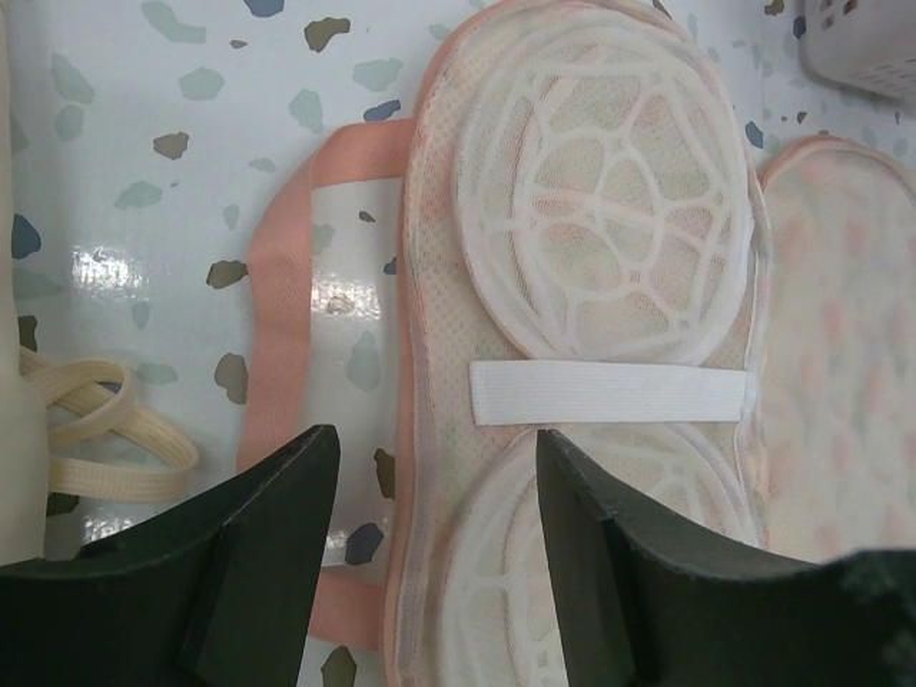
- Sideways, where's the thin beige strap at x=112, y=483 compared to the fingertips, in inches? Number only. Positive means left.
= 3.4
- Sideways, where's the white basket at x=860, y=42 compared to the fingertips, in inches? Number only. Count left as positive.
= -8.3
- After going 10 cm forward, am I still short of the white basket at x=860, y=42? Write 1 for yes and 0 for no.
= 1
